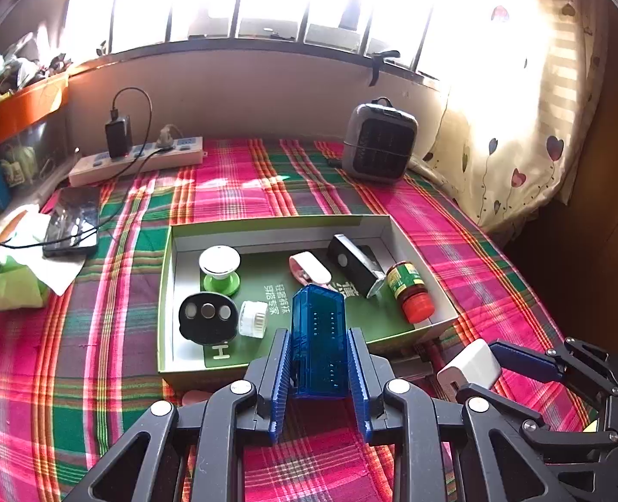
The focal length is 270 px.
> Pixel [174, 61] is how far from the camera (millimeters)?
389
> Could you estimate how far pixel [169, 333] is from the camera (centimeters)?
17.7
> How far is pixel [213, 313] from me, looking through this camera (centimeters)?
18.4
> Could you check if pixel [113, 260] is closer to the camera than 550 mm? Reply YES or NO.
YES
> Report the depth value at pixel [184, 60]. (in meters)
0.394
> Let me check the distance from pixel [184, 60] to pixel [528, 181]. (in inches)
32.8
